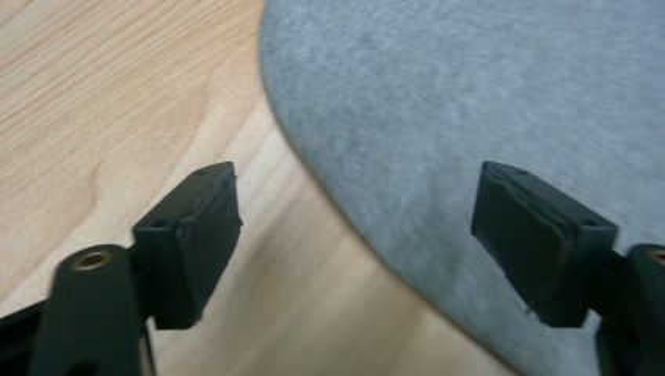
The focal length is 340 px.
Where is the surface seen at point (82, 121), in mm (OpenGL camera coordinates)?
(-96, 26, -129)

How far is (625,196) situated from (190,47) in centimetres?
18.3

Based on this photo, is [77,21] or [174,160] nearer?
[174,160]

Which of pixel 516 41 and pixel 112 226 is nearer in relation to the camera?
pixel 112 226

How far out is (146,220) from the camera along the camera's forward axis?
0.229 feet

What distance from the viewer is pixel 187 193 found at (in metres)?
0.08

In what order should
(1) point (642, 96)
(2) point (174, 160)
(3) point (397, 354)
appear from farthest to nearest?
1. (1) point (642, 96)
2. (2) point (174, 160)
3. (3) point (397, 354)

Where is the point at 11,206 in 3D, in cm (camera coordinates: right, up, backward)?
(-11.0, -0.6, -11.6)

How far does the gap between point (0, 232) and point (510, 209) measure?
156 mm

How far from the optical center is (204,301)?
7.7cm

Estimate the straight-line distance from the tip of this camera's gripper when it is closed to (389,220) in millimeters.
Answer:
16

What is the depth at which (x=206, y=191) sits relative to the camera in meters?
0.08

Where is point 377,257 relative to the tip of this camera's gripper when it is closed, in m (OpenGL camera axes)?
(0.005, -0.022, -0.003)

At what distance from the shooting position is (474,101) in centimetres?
14.1

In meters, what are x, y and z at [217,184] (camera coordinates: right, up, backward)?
(-0.030, 0.001, -0.088)

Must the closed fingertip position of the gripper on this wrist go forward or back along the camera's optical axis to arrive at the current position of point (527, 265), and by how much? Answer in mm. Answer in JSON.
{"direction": "back", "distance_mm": 35}

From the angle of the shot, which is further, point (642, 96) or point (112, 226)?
point (642, 96)

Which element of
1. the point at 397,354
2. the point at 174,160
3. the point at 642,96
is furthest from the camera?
the point at 642,96

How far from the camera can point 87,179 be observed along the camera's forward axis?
4.74 inches

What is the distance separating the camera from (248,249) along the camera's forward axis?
114 mm

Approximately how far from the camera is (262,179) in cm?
12.4

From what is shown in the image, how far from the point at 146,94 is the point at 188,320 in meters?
0.10

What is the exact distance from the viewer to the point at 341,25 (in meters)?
0.15

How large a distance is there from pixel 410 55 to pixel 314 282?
4.11 inches

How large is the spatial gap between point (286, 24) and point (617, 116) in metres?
0.15

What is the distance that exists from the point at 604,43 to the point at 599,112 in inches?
1.61

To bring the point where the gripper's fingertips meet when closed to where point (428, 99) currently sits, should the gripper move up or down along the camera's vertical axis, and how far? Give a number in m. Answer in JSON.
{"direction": "up", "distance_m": 0.039}
